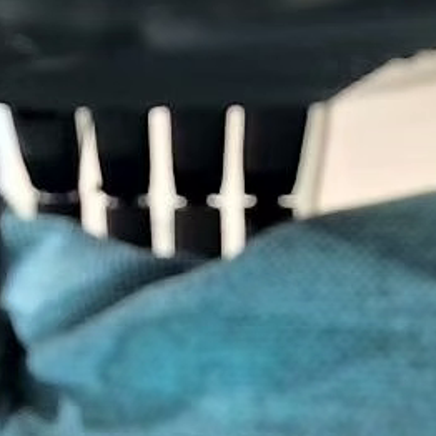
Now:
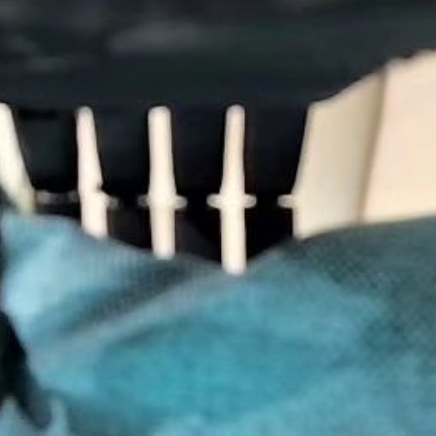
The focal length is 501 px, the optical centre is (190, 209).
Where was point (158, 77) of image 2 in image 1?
on the gripper
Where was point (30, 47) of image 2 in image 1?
on the gripper
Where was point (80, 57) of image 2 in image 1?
on the gripper
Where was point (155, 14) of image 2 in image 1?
on the gripper
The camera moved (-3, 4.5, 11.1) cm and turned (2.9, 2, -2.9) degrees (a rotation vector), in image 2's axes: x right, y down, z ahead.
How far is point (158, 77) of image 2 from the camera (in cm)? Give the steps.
Same point in image 1: it moves with the camera, so can't triangulate
Depth by eye ≈ 7.3 cm
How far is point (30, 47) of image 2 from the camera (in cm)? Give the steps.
Same point in image 1: it moves with the camera, so can't triangulate
Depth by eye ≈ 6.3 cm
